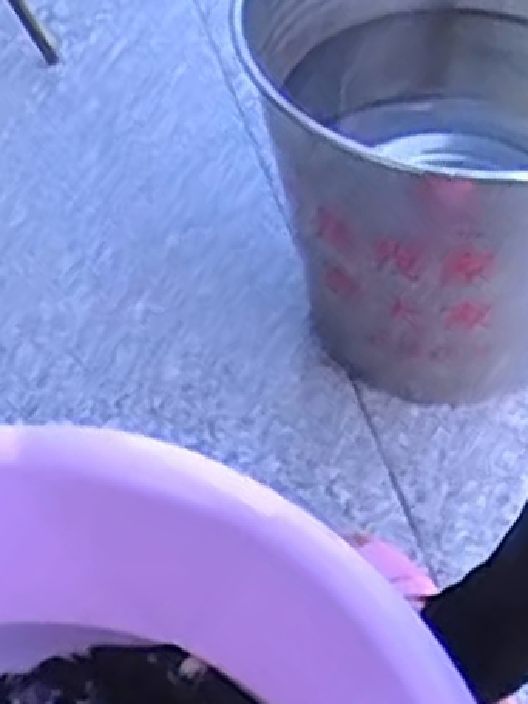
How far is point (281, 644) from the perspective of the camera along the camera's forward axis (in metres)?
0.639

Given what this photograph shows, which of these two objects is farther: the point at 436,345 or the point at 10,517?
the point at 436,345

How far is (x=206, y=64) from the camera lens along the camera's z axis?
3.716 ft

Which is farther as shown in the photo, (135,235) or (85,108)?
(85,108)

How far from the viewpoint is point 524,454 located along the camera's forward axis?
0.870m

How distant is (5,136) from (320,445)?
46.1 centimetres

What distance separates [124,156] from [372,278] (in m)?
0.381

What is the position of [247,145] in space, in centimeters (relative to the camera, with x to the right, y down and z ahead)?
(-1.4, -19.1, 105.9)

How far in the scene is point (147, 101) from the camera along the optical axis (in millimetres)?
1117

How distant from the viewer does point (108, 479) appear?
62.2cm

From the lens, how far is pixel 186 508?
615 mm

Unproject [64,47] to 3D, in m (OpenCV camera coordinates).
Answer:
(-0.202, -0.309, 1.180)

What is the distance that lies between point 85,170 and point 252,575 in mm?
559

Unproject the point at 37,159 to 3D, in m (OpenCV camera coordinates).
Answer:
(-0.211, -0.180, 1.086)

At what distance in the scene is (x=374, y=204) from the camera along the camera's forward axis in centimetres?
72.1

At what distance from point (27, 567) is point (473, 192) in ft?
1.174

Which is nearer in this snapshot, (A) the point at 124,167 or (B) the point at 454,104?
(B) the point at 454,104

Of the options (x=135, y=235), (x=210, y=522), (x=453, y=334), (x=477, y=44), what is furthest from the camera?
(x=135, y=235)

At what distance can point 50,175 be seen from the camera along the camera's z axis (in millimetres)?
1074

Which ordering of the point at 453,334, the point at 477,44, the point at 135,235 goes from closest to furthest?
the point at 453,334 < the point at 477,44 < the point at 135,235

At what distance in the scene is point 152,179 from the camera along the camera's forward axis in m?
1.059

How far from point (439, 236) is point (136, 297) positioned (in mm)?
343

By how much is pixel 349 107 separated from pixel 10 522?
38.4 cm
